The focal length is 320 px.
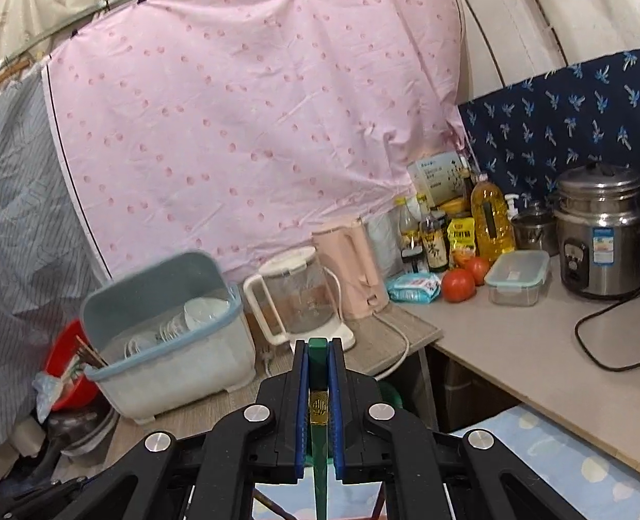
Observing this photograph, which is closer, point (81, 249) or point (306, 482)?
point (306, 482)

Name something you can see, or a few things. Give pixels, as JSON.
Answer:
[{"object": "green chopstick", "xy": [319, 493]}]

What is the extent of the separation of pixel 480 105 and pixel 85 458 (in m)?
1.64

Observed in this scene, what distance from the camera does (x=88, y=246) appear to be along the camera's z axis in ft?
2.40

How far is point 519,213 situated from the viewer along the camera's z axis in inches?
35.24

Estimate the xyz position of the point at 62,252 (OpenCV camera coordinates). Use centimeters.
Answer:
(-74.4, -2.9, 70.6)

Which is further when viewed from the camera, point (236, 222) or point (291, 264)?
point (236, 222)

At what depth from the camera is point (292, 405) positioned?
83 mm

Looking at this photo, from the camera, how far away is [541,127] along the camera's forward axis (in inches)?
29.10

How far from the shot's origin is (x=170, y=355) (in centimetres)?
57.9

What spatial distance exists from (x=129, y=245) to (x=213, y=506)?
0.89 meters

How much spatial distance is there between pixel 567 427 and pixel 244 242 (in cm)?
85.6

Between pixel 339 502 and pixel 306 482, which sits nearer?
pixel 339 502

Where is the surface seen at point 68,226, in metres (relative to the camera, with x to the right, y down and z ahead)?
(-0.712, -0.102, 0.701)

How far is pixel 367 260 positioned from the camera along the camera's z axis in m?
0.74

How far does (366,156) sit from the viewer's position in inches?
38.61

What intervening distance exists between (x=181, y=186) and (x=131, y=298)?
0.33 metres

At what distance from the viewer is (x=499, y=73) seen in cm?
86.6
